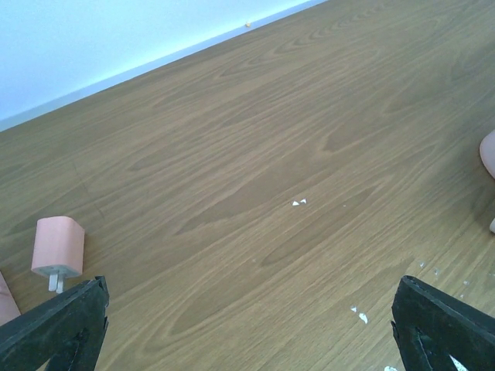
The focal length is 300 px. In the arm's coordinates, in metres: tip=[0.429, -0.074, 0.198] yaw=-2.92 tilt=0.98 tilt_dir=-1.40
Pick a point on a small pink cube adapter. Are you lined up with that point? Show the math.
Small pink cube adapter: pixel (57, 246)
Where the gripper would land if lowered vertically: (233, 340)
Error right in the picture ~ -0.141 m
Error up in the picture ~ 0.065 m
Picture right, in the arm's axes = (cos(yaw), sin(yaw)) = (cos(-2.92), sin(-2.92)) = (-0.976, -0.220)
Picture up, in the arm's axes = (-sin(yaw), cos(yaw)) = (0.220, -0.976)
Move = error right * picture right + error up * picture up = -0.141 * (-0.976, -0.220) + 0.065 * (0.220, -0.976) = (0.152, -0.032) m
Goal = tip + move = (0.429, -0.074) + (0.152, -0.032) = (0.581, -0.106) m
Distance to move = sqrt(0.152**2 + (-0.032)**2) = 0.155 m
Lined up (within 0.02 m)? 0.155 >= 0.02, so no
